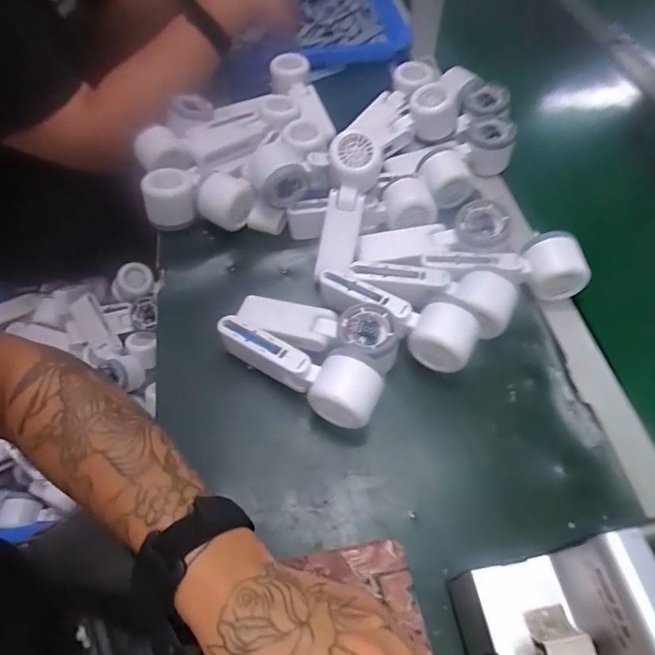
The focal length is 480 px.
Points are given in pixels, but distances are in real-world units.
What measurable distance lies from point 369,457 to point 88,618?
31.7cm

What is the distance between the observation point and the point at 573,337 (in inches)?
18.99

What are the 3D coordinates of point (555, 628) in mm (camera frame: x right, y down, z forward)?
(135, 178, 284)

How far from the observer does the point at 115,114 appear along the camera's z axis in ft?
2.070

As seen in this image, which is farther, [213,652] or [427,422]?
[427,422]

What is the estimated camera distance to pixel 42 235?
762 mm

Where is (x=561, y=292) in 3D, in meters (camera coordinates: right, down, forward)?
(0.243, -0.036, 0.497)

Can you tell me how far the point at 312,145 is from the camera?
1.889ft

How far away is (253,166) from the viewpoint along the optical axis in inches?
22.16

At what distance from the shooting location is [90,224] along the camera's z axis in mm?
729

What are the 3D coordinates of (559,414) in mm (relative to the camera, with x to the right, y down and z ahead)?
(218, 82, 451)

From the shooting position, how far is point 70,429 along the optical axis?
0.325 meters

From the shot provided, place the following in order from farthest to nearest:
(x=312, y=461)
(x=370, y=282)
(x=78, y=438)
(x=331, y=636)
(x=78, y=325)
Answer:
(x=78, y=325) > (x=370, y=282) > (x=312, y=461) > (x=78, y=438) > (x=331, y=636)

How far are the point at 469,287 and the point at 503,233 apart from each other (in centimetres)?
7.1

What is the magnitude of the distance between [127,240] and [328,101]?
39.8cm

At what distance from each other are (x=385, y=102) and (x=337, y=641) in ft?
2.036

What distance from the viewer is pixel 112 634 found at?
466mm

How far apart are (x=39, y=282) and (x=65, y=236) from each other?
0.467ft

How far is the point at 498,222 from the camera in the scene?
0.502 m

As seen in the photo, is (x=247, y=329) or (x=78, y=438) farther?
(x=247, y=329)

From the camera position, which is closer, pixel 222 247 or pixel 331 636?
pixel 331 636

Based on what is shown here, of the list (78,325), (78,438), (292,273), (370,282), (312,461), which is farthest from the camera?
(78,325)

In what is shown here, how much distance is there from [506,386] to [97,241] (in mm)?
647
